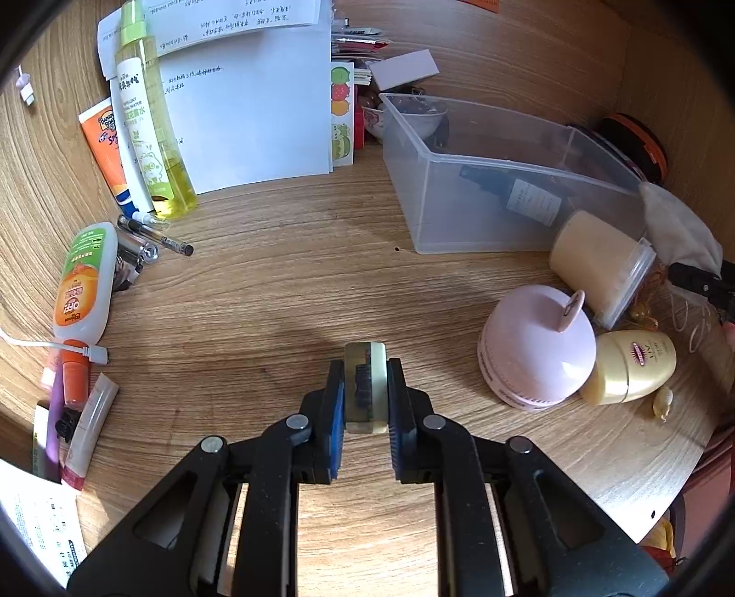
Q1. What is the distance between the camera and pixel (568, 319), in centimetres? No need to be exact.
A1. 10 centimetres

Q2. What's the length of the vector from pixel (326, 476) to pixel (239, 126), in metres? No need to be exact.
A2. 0.26 metres

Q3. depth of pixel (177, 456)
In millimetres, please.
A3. 98 millimetres

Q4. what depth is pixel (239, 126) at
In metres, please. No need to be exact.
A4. 0.20 metres

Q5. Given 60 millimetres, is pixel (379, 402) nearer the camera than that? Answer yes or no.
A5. no

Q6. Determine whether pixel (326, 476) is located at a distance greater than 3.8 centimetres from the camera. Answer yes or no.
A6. yes

